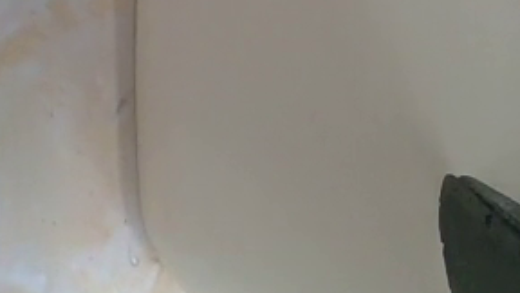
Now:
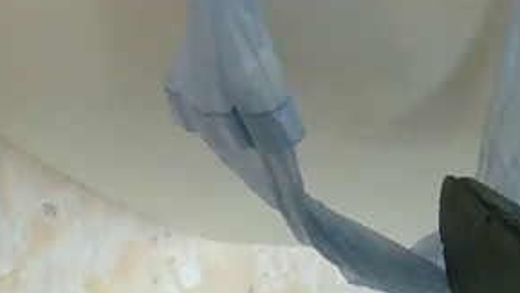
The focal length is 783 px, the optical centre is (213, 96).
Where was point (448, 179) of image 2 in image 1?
on the gripper
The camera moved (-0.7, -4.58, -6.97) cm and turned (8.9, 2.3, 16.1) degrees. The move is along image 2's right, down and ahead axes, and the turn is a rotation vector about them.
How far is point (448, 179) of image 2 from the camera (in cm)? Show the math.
Same point in image 1: it moves with the camera, so can't triangulate
Depth by eye ~ 14.7 cm
